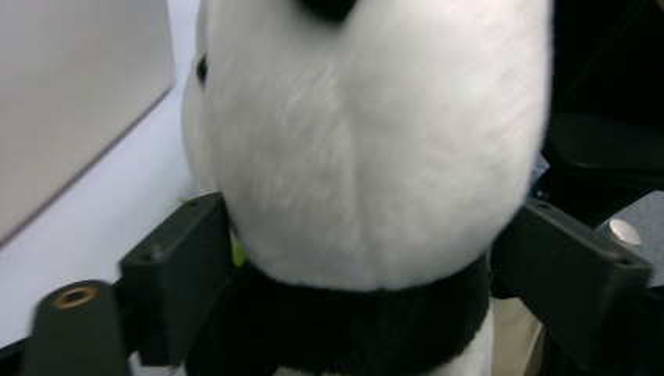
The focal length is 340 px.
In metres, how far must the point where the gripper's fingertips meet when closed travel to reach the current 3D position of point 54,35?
0.20

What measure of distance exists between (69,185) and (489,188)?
0.28m

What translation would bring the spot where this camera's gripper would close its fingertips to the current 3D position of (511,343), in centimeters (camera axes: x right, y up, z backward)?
(17.4, -15.2, -23.2)

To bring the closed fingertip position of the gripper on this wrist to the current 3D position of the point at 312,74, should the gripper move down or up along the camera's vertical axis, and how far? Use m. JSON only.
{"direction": "up", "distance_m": 0.035}

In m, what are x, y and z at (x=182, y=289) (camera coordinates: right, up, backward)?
(-0.031, -0.021, -0.069)

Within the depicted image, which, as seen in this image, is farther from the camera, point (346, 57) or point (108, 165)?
point (108, 165)

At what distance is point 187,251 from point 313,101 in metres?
0.04

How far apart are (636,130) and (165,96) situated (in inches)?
20.29

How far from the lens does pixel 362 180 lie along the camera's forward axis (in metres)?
0.09

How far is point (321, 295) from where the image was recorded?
0.290 ft

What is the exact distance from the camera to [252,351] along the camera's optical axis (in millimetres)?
86

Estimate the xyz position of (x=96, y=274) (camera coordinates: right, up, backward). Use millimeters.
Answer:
(-144, -53, -207)

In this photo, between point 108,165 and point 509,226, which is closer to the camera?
point 509,226

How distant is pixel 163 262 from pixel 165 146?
24.9 centimetres

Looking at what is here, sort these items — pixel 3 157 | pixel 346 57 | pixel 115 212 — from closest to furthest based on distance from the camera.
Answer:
1. pixel 346 57
2. pixel 3 157
3. pixel 115 212

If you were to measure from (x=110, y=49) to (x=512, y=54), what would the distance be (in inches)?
9.91

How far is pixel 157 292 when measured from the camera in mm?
62

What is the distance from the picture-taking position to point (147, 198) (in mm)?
247

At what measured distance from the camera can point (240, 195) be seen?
88 millimetres

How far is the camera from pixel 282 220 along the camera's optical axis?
3.81 inches

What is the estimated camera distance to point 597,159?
0.34 metres

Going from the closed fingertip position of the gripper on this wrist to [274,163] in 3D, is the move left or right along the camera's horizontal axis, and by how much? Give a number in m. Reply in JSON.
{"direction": "left", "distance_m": 0.025}

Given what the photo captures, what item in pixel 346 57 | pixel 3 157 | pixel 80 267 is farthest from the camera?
pixel 80 267

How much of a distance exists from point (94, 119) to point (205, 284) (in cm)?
22.1

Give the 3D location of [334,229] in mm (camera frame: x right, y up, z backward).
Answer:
(1, -11, -92)

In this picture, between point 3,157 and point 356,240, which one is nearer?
point 356,240

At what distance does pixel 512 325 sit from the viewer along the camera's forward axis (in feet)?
1.17
